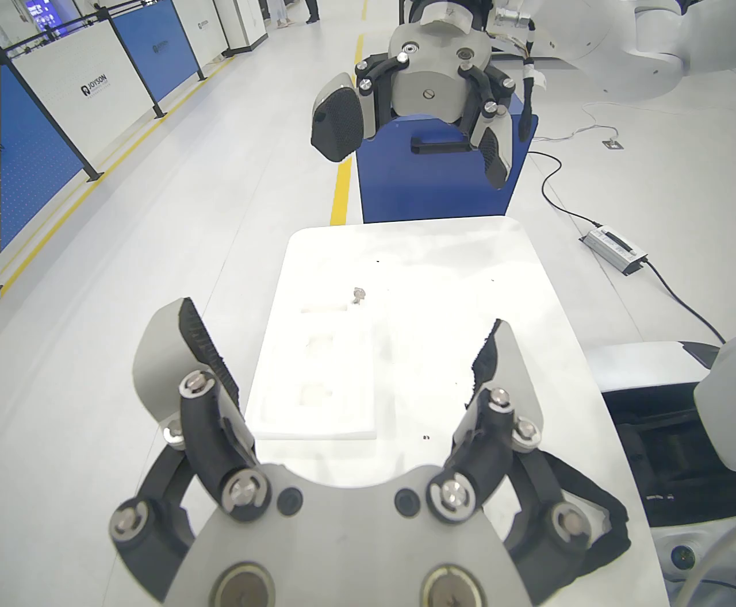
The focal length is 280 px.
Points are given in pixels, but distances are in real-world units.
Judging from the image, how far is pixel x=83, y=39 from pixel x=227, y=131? 164.4 cm
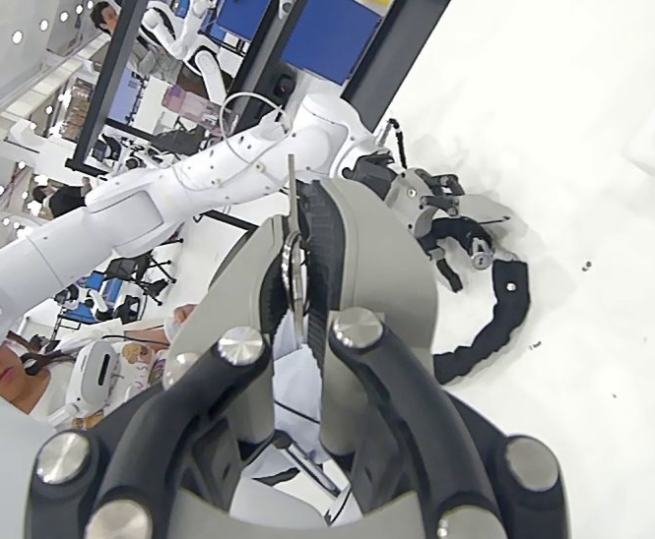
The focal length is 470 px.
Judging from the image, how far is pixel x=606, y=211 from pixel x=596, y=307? 8.3 cm
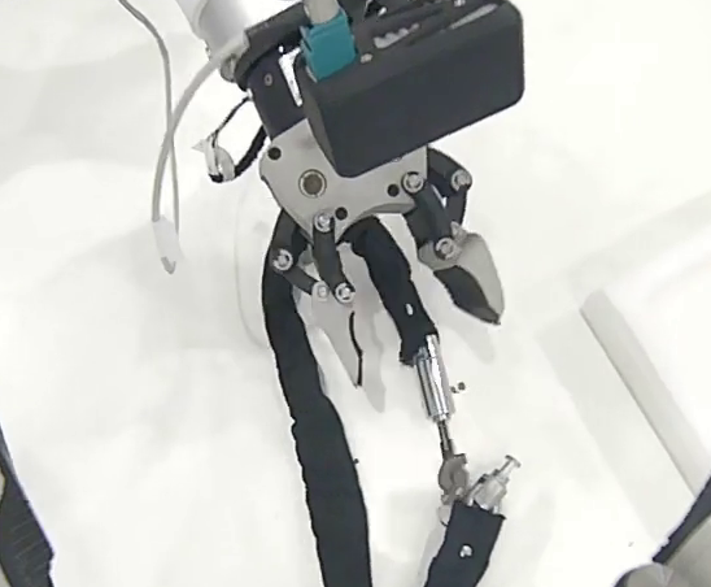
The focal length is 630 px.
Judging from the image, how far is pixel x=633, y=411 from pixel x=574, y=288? 8.5 cm
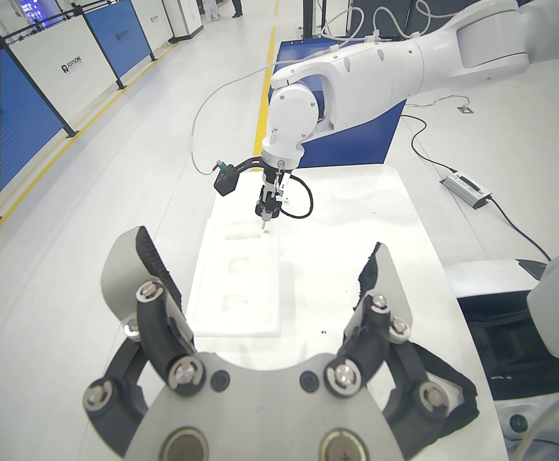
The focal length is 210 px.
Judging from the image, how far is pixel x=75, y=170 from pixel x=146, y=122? 95.1 cm
